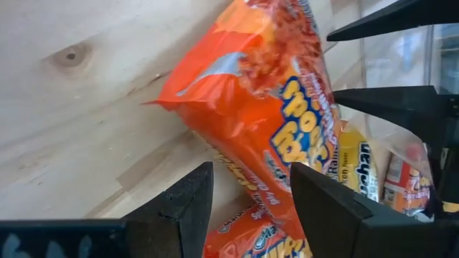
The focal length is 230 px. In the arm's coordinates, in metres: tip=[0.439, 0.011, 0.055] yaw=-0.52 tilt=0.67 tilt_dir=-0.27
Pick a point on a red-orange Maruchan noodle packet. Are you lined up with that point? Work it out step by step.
Red-orange Maruchan noodle packet: pixel (246, 92)
Going straight down, the gripper lands at: (242, 167)
Offset right in the picture: about -0.003 m
Offset up in the picture: about 0.037 m
Picture right, in the arm's axes = (cos(yaw), sin(yaw)) = (cos(-0.52), sin(-0.52)) = (0.868, -0.497)
Picture up, in the arm's axes = (-sin(yaw), cos(yaw)) = (0.497, 0.868)
Move = offset right * picture right + offset up * picture up = -0.003 * (0.868, -0.497) + 0.037 * (0.497, 0.868) = (0.016, 0.034) m
Goal = tip + move = (0.439, 0.011) + (0.016, 0.034) = (0.455, 0.045) m
Length of the move = sqrt(0.016^2 + 0.034^2) = 0.038 m
Lined up (within 0.02 m)? 0.038 >= 0.02, so no
